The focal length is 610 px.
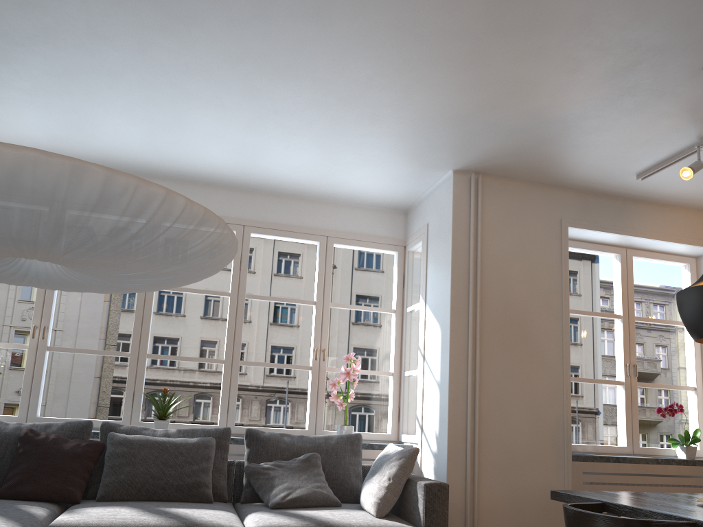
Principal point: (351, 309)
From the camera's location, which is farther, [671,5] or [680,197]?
[680,197]

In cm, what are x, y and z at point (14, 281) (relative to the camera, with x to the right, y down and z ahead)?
(-137, -11, 247)

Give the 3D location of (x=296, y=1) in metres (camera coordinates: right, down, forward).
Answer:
(-0.25, -1.37, 2.71)

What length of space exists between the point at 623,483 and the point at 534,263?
171 centimetres

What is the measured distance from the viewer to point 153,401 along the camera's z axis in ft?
14.4

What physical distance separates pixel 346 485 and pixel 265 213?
7.44 feet

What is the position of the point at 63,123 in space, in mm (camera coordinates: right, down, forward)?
(-1888, -1219, 3979)

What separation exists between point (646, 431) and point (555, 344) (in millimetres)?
55593

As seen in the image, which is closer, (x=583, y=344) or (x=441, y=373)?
(x=441, y=373)

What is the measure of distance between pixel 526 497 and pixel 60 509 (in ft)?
9.59

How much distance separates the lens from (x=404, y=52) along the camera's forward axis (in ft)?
9.97

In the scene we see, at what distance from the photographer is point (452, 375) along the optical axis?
13.6ft

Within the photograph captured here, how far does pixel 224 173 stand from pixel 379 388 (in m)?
50.5

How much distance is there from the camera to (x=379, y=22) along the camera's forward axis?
2.82 m

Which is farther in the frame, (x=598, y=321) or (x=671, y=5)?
(x=598, y=321)

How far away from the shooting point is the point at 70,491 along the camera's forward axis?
11.2ft

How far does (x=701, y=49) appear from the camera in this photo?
2.90 meters

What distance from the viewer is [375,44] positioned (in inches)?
117

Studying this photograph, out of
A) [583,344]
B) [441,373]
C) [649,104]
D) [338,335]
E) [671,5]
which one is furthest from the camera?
[338,335]

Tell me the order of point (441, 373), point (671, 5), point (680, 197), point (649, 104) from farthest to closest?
point (680, 197) → point (441, 373) → point (649, 104) → point (671, 5)

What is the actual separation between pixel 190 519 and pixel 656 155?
3.64 m

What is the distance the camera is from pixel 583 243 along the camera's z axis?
488 cm

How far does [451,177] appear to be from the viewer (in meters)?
4.42
